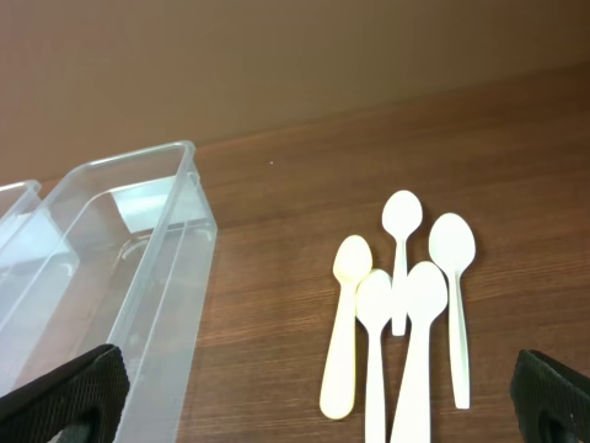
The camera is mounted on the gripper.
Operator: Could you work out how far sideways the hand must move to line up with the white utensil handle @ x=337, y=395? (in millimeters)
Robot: Right 11 mm.
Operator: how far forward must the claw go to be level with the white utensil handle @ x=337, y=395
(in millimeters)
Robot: Around 113 mm.
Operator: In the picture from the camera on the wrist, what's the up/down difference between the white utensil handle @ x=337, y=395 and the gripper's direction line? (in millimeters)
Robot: Down 137 mm.
